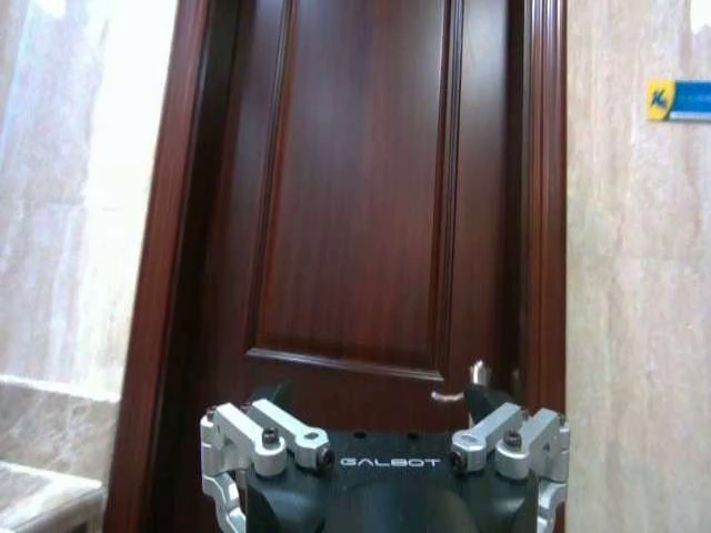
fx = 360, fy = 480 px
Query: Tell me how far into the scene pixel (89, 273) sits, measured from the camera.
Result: 29.6 inches
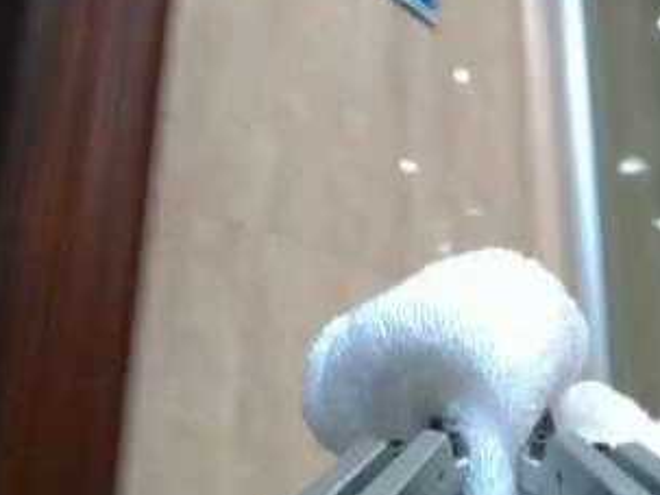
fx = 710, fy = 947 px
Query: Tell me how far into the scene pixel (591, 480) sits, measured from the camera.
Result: 5.5 inches
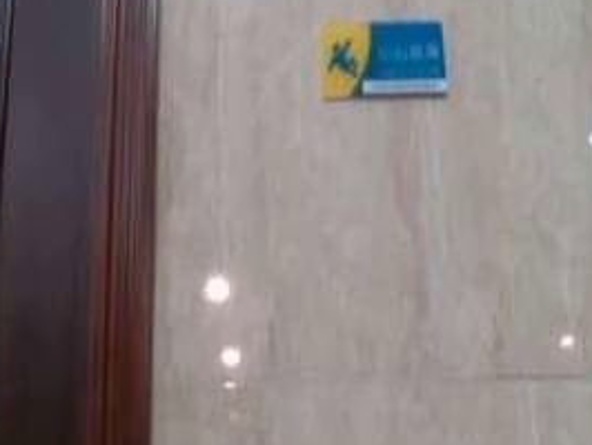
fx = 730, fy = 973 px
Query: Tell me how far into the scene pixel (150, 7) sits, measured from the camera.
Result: 26.8 inches
